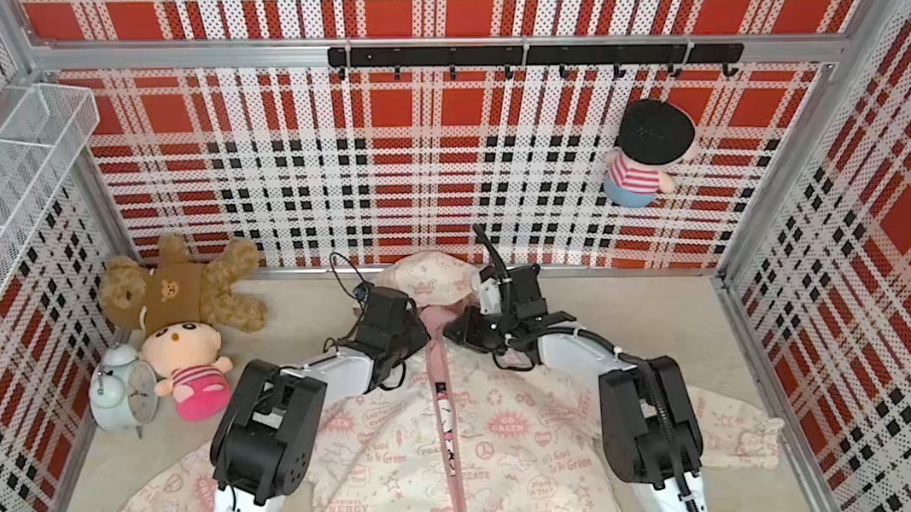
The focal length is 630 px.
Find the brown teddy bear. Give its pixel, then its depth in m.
(134, 294), 1.075 m
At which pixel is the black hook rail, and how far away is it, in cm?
(727, 55), 90.7 cm
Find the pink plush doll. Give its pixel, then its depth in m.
(189, 362), 1.011 m
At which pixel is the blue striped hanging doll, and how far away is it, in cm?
(655, 134), 94.0 cm
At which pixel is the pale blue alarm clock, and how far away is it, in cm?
(123, 391), 93.2 cm
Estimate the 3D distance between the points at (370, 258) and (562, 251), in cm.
39.4
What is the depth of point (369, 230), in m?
1.230
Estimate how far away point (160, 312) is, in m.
1.091
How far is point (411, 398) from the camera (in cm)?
104.3
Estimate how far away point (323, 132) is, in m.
1.048
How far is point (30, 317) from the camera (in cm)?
93.8
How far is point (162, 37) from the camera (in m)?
0.910
